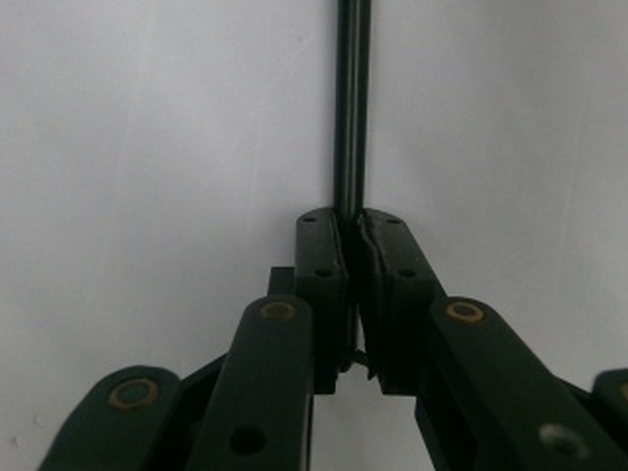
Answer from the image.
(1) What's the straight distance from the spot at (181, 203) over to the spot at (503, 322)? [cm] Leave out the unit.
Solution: 7.6
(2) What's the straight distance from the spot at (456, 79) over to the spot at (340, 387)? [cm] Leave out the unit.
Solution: 8.5
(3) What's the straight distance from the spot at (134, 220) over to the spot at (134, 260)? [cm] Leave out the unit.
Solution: 1.0
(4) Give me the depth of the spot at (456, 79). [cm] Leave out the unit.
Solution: 10.1
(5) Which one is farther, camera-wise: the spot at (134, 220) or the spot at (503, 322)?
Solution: spot at (134, 220)
